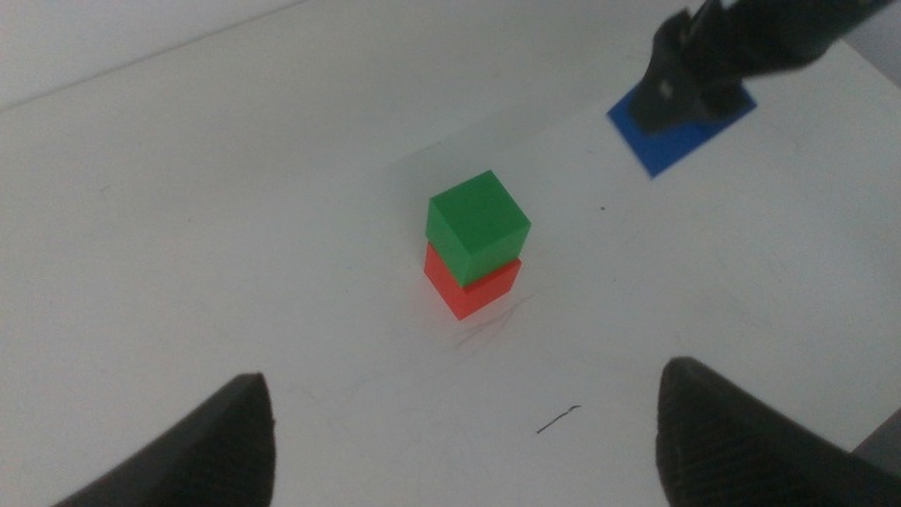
The gripper tips — how far from the green cube at <476, 223>? Tell me briefly.

297 mm from the fingertips.

